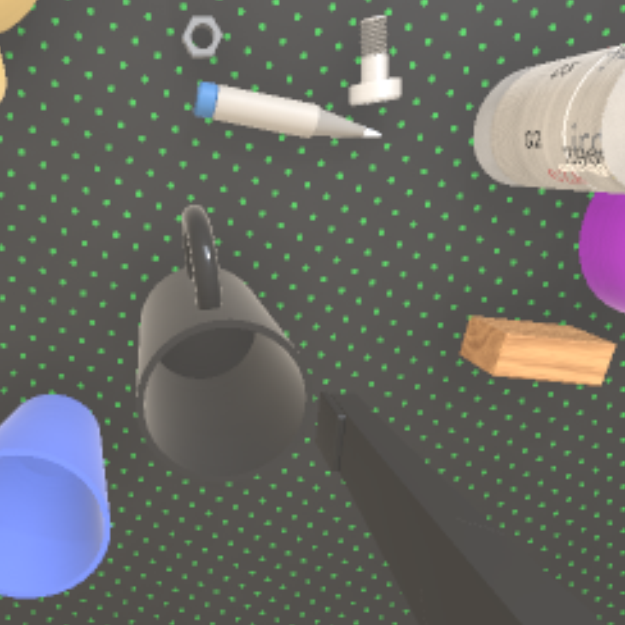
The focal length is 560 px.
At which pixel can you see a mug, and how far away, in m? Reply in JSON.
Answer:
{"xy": [219, 372], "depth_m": 0.310}

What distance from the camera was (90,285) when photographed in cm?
28.0

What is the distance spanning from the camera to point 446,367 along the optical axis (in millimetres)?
352

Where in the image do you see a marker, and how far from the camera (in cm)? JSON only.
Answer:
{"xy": [272, 113], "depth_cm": 27.2}

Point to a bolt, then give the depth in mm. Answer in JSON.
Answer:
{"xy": [375, 65], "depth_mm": 279}

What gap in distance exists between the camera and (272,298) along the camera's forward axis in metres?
0.311

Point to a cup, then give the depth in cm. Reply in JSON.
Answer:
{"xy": [32, 503], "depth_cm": 27.3}

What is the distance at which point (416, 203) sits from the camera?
32.0cm

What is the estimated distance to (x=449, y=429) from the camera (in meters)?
0.365

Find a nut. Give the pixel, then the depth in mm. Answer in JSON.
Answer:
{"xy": [201, 24], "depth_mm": 260}

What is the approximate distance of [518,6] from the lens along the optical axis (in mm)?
309

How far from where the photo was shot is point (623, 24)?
12.84 inches
